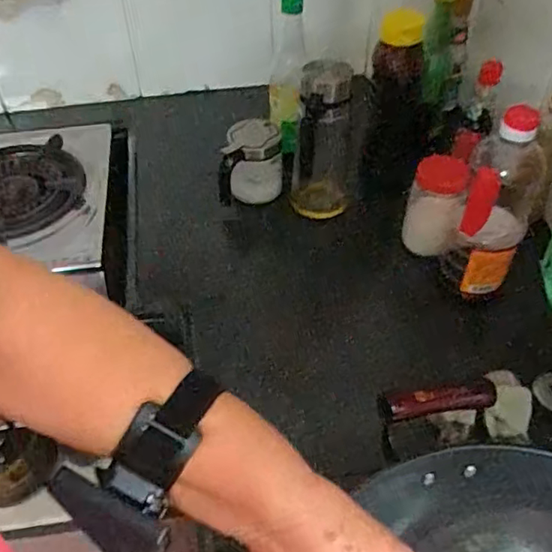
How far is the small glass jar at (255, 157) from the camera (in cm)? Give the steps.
Opposite edges: (250, 118), (250, 206)
Physical size ≈ 12.7 cm
Size in the image = 206 − 118 = 88 px
Focal length ≈ 570 px
Depth = focal length × physical size ÷ size in the image = 570 × 12.7 ÷ 88 = 82.3 cm
